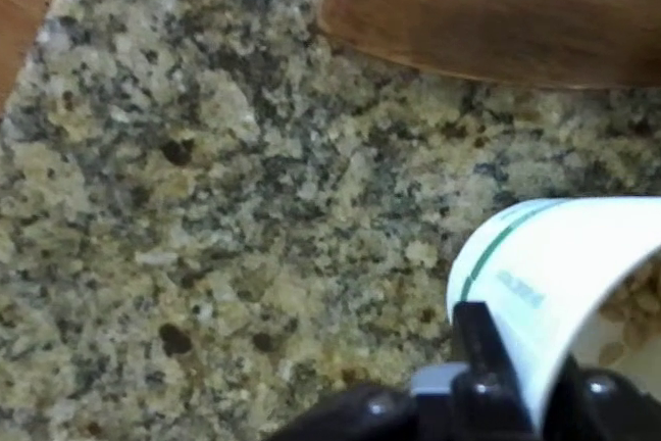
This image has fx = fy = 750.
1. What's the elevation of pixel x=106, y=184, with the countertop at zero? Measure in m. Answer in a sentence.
It's 0.000 metres up.
